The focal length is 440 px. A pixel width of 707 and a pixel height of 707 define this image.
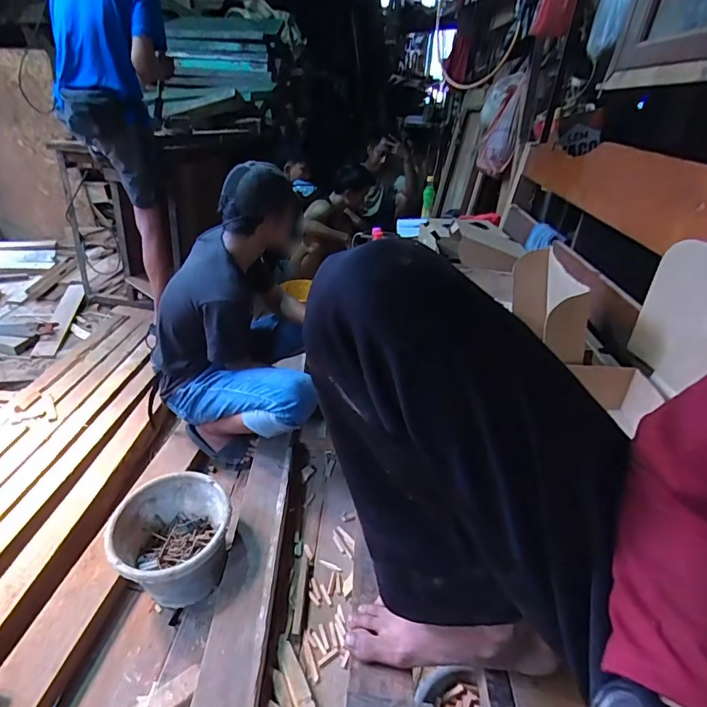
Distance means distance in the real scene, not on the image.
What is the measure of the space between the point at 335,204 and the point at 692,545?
7.630ft

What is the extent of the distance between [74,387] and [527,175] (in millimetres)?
1774

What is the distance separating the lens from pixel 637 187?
1.017m

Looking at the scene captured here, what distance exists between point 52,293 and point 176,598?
2.066 m

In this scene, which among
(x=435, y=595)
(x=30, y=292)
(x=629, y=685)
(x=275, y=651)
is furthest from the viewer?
(x=30, y=292)

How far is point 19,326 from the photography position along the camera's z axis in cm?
193.8

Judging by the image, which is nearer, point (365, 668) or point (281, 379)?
point (365, 668)

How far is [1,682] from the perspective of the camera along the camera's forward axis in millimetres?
775

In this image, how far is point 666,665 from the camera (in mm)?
294

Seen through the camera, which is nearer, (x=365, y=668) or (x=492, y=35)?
(x=365, y=668)

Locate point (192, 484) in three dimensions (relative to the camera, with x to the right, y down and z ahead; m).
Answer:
(-0.432, 0.344, 1.117)

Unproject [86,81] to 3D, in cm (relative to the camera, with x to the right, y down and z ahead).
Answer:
(-97.5, -99.0, 145.6)

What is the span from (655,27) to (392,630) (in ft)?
3.662

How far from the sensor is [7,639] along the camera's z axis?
0.879 m

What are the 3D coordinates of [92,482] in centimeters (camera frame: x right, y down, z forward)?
(-75.7, 37.1, 118.2)

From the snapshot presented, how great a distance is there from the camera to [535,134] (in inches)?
61.02

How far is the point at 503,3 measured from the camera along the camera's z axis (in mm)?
1487

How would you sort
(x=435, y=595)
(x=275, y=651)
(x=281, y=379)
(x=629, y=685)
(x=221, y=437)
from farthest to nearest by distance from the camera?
1. (x=221, y=437)
2. (x=281, y=379)
3. (x=275, y=651)
4. (x=435, y=595)
5. (x=629, y=685)

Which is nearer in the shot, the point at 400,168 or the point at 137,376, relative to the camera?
the point at 137,376

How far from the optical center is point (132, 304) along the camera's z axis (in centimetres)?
226.2

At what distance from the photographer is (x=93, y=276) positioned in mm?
2279

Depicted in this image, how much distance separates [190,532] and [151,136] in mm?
1584

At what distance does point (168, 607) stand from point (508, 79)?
191.5 cm
